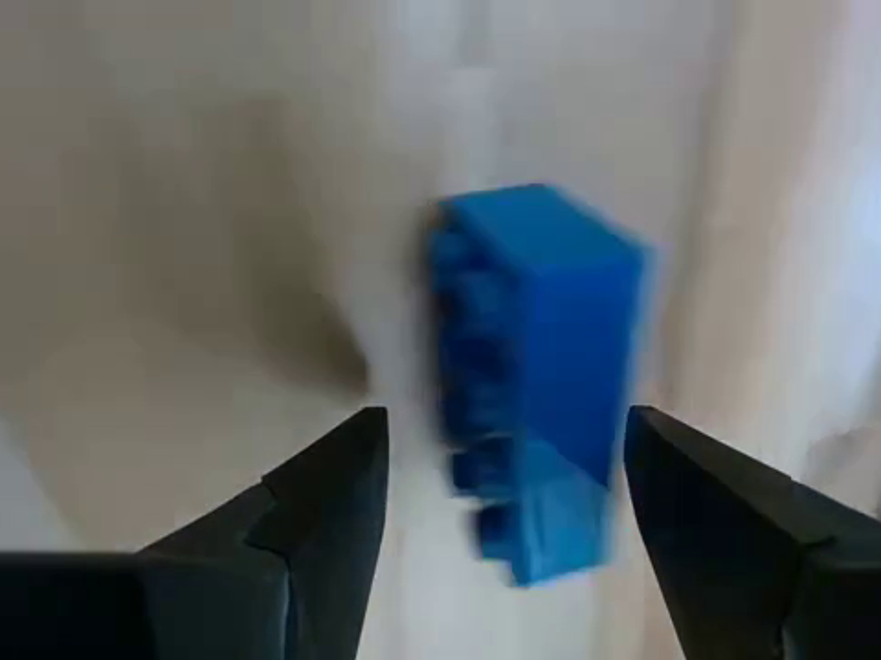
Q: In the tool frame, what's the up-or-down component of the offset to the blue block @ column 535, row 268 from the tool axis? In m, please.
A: 0.036 m up
